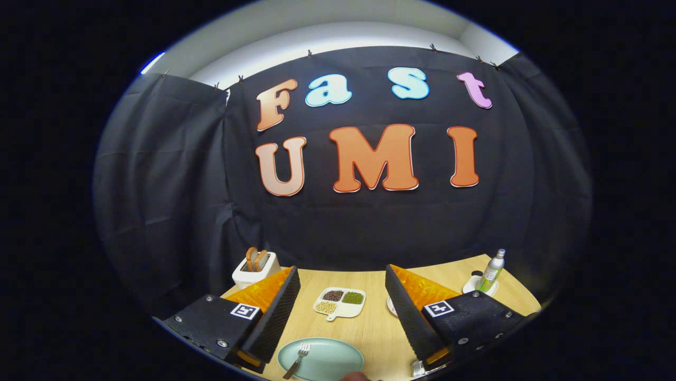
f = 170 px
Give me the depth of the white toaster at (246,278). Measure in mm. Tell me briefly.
The depth of the white toaster at (246,278) is 432 mm.
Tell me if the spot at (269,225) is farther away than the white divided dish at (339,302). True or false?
true
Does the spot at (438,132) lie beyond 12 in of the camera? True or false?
true
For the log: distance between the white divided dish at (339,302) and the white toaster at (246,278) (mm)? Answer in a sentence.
The distance of the white divided dish at (339,302) from the white toaster at (246,278) is about 330 mm.
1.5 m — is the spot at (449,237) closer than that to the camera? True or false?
true
